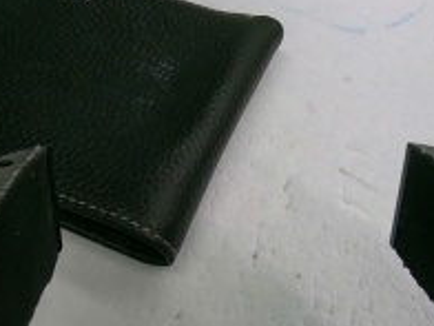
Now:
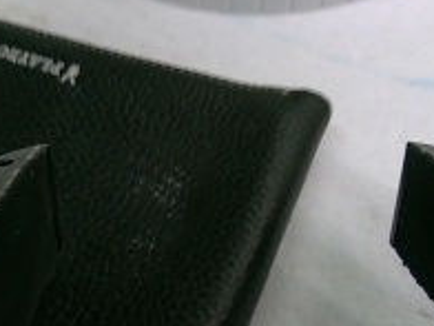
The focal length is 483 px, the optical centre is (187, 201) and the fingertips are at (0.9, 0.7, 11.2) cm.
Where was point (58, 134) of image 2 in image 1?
[77, 31]
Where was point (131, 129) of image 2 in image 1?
[135, 32]
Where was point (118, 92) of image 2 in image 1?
[124, 7]
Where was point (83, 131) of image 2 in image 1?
[97, 31]
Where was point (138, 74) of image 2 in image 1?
out of view
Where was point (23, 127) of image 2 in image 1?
[49, 24]
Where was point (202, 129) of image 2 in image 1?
[189, 35]
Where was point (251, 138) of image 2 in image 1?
[225, 42]
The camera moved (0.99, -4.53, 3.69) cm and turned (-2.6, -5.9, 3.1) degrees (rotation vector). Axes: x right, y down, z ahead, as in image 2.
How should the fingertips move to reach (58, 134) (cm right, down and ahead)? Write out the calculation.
Same point in image 1: (77, 31)
Lens distortion: small
Corrected for the turn = (77, 31) rotated by (2.6, 5.9, -3.1) degrees = (117, 14)
Disparity in y = 14 - 134 = -120 px
Pixels from centre = 14 - 201 = -187 px
Depth = (focal length · move down - pixels from centre · move ahead) / disparity = (483 · (-4.53) - (-187) · 3.69) / (-120) = (-2187.99 - (-690.03)) / (-120) = -1497.96 / (-120) = 12.5 cm
Right of the camera = (x - centre x) · depth / focal length = (58 - 187) · 12.5 / 483 = -3.3 cm
Down from the camera = (y - centre y) · depth / focal length = (134 - 201) · 12.5 / 483 = -1.7 cm
Offset = (right, down, depth) - fingertips = (-3.3, -1.7, 12.5) - (0.9, 0.7, 11.2) = (-4.2, -2.4, 1.3) cm
Between the fingers? no
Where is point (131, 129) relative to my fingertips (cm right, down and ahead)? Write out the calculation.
Same point in image 1: (135, 32)
Lens distortion: small
Corrected for the turn = (135, 32) rotated by (2.6, 5.9, -3.1) degrees = (175, 10)
Disparity in y = 10 - 129 = -119 px
Pixels from centre = 10 - 201 = -191 px
Depth = (focal length · move down - pixels from centre · move ahead) / disparity = (483 · (-4.53) - (-191) · 3.69) / (-119) = (-2187.99 - (-704.79)) / (-119) = -1483.2 / (-119) = 12.5 cm
Right of the camera = (x - centre x) · depth / focal length = (131 - 187) · 12.5 / 483 = -1.4 cm
Down from the camera = (y - centre y) · depth / focal length = (129 - 201) · 12.5 / 483 = -1.9 cm
Offset = (right, down, depth) - fingertips = (-1.4, -1.9, 12.5) - (0.9, 0.7, 11.2) = (-2.3, -2.6, 1.3) cm
Between the fingers? no
